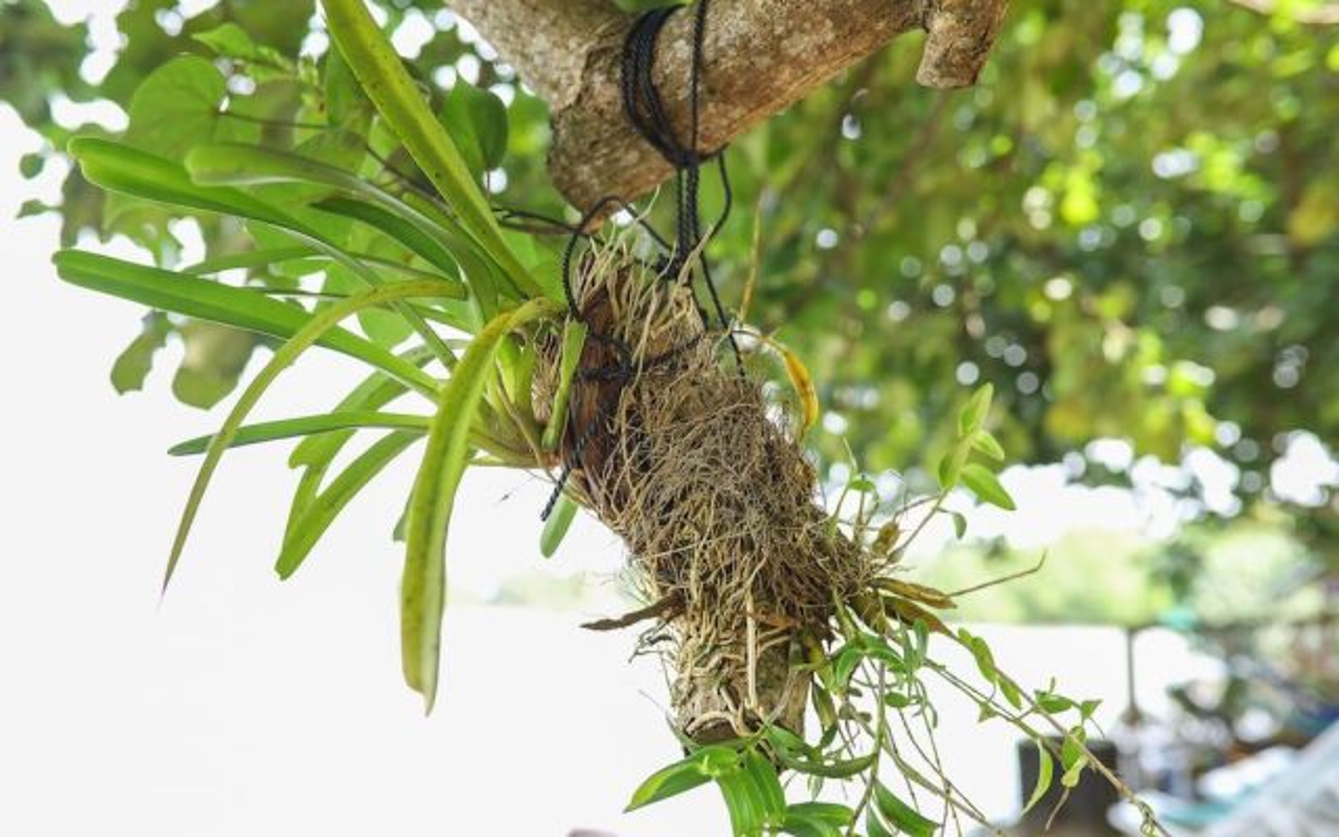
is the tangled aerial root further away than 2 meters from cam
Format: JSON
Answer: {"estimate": false}
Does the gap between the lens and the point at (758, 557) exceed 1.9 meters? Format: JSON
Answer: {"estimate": false}
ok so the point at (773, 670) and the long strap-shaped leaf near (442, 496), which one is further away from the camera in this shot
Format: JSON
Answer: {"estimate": "point at (773, 670)"}
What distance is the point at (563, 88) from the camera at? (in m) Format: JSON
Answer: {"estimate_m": 1.306}
